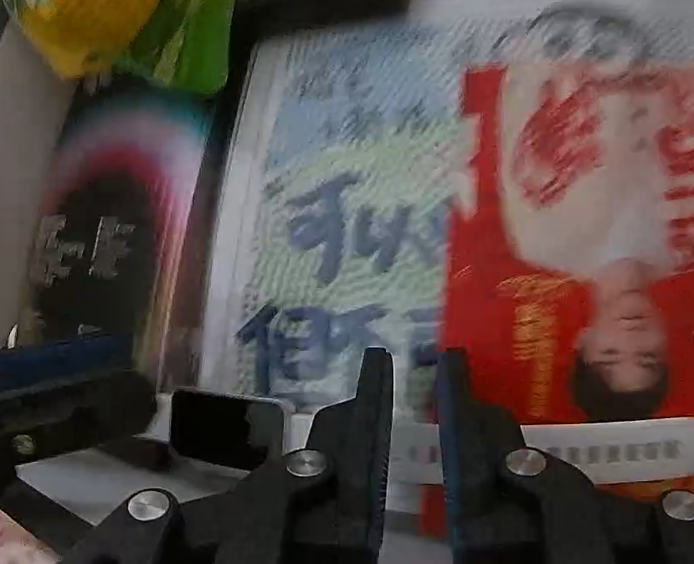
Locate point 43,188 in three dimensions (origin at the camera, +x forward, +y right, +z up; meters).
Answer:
(0.207, -0.141, 0.038)

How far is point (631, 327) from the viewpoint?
112mm

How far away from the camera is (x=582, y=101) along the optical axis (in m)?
0.126

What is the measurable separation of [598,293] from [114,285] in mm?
158

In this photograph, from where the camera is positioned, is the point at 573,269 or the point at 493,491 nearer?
the point at 493,491

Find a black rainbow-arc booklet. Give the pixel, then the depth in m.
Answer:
(110, 207), 0.185 m

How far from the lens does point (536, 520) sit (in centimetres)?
7.2

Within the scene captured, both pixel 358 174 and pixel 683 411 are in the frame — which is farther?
pixel 358 174

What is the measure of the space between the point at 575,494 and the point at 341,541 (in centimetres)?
3.7

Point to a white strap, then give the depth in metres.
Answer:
(612,448), 0.106 metres

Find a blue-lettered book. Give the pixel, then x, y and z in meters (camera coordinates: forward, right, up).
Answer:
[335,207], at (0.153, -0.004, 0.022)

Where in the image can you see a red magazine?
(620, 242)

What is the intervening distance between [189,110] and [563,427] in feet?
0.524

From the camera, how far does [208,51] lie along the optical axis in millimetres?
168

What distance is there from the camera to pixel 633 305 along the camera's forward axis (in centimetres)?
11.2

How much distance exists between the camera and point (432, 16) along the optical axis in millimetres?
151

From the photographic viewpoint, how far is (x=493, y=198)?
132 millimetres

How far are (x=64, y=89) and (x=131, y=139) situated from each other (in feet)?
0.243

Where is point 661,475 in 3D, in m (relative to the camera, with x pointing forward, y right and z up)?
(0.101, 0.072, -0.048)

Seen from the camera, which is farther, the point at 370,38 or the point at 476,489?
the point at 370,38

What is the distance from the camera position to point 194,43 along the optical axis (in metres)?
0.171
